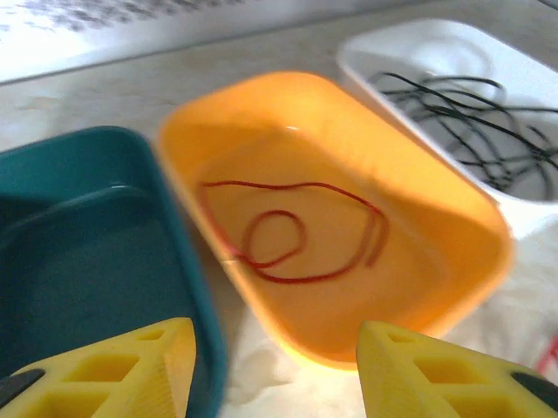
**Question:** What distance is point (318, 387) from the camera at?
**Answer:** 8.4 in

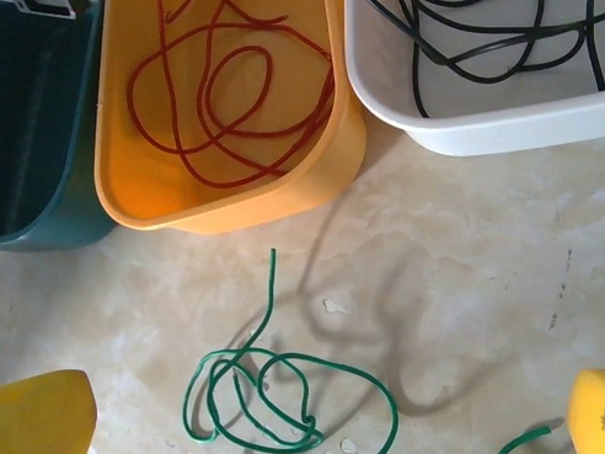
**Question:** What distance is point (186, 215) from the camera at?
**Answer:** 9.9 in

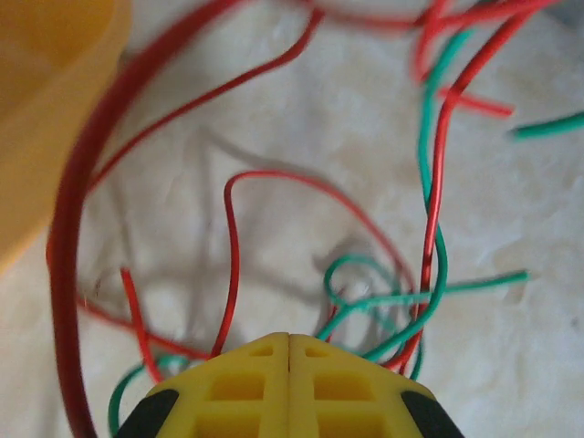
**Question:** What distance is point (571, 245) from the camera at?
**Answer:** 8.7 in

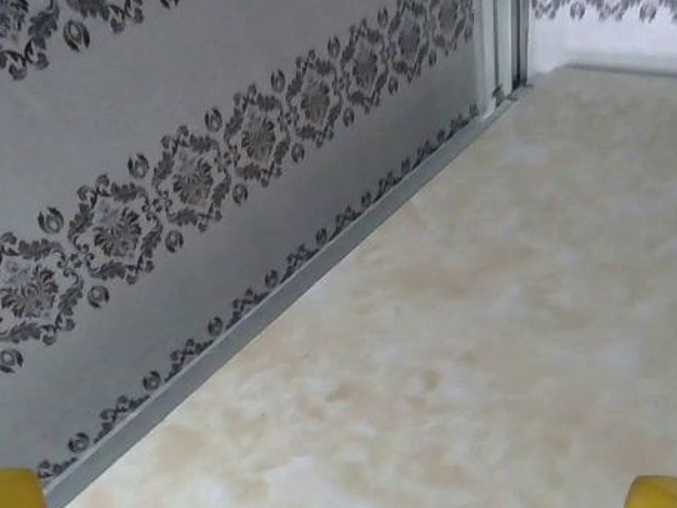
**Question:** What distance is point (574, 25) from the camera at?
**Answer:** 21.5 in

